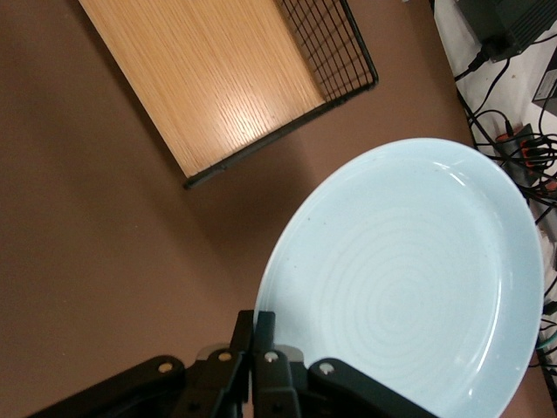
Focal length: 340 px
The scene depth at the spot at pixel (113, 346) is 478 mm.
The scene depth at the spot at pixel (71, 58) is 418 mm.
The scene depth at the spot at pixel (55, 298) is 453 mm.
The scene depth at the spot at pixel (408, 154) is 162 mm.
The scene depth at the spot at pixel (26, 75) is 411 mm.
The scene depth at the spot at pixel (271, 173) is 488 mm.
Seen from the camera, the spot at pixel (48, 351) lies at a depth of 461 mm.
Taking depth into account, the spot at pixel (48, 351) and the spot at pixel (26, 75) are 362 mm apart.
